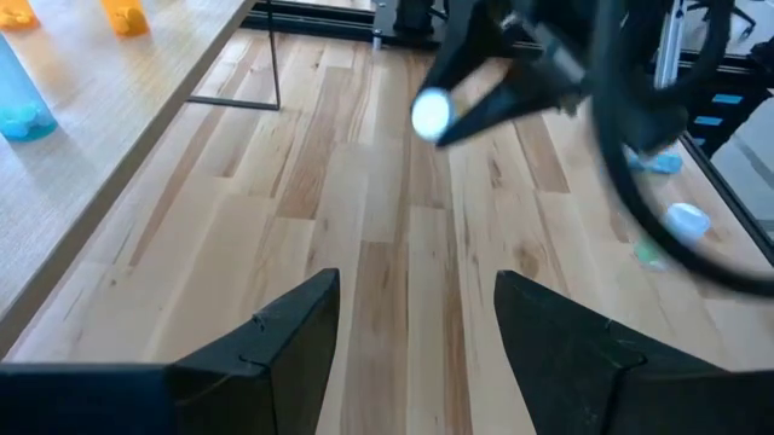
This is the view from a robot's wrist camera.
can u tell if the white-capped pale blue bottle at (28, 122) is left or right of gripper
left
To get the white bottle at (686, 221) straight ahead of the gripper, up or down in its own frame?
down
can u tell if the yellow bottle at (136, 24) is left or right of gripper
left
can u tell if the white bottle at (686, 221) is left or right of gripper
right
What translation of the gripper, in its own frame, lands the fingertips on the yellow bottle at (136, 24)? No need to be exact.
left 18 cm, up 9 cm, forward 20 cm
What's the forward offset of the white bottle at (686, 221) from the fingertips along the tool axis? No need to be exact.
21 cm
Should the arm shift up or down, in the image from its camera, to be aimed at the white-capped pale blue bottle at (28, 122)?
up
